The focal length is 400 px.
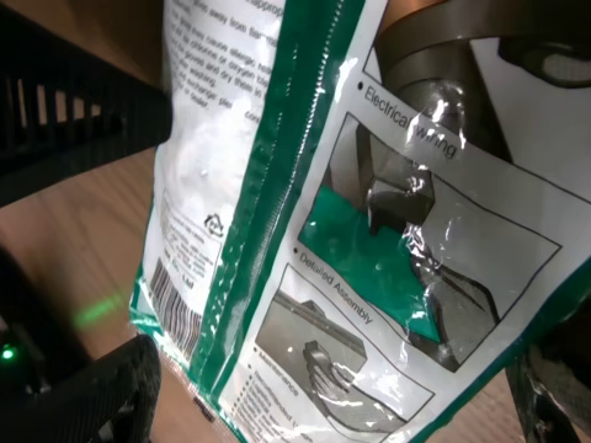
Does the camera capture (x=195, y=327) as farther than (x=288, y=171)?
Yes

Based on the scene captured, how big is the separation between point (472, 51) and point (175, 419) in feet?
0.86

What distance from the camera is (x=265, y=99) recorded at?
0.10 m

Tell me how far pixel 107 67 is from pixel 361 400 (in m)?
0.12

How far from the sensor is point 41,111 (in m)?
0.12

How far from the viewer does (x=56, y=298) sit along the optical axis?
1.078 feet

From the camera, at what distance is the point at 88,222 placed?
232 mm

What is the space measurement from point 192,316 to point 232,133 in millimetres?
68

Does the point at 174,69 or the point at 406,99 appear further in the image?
the point at 174,69

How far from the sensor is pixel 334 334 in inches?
4.16

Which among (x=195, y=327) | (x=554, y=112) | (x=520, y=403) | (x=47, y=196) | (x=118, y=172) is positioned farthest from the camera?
(x=47, y=196)

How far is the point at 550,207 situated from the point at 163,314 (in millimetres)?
135

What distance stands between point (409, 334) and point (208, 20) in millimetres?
92

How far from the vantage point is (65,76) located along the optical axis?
111mm

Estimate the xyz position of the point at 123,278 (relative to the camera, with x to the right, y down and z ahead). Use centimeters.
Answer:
(-9.4, 3.2, 22.8)

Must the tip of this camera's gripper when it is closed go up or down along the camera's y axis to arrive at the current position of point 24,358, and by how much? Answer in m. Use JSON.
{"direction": "down", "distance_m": 0.078}

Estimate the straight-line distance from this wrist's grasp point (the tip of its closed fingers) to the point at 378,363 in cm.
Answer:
1.4

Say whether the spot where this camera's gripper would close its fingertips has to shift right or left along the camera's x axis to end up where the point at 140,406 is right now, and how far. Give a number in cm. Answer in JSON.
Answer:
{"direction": "left", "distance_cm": 4.1}

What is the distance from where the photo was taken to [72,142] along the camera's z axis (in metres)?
0.12

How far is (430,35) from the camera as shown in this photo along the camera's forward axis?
0.07 metres

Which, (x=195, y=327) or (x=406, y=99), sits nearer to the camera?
(x=406, y=99)

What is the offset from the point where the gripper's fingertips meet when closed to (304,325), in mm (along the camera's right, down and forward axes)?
(-4, -5, 18)

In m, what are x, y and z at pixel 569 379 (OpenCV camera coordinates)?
(0.050, 0.029, 0.069)

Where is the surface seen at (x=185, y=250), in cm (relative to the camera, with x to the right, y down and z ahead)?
(-3.6, 0.9, 13.4)

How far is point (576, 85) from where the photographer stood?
58 millimetres

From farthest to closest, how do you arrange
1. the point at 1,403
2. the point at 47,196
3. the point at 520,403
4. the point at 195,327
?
1. the point at 1,403
2. the point at 47,196
3. the point at 195,327
4. the point at 520,403

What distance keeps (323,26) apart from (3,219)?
36.1 centimetres
